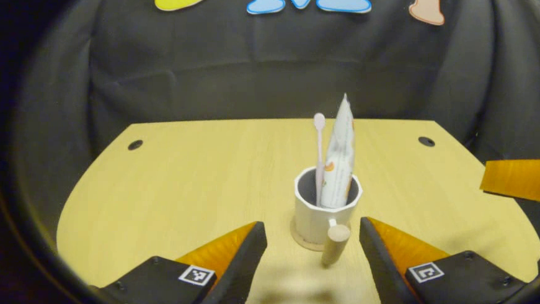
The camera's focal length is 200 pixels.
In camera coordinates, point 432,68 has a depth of 19.2 inches.
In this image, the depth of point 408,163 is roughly 15.3 inches.
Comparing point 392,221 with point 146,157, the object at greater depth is point 146,157.
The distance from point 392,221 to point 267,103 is 21.8 inches.
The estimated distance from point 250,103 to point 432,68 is 27.7 inches.
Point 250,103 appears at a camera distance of 26.4 inches.
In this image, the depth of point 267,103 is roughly 26.1 inches.
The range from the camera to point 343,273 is 8.2 inches.
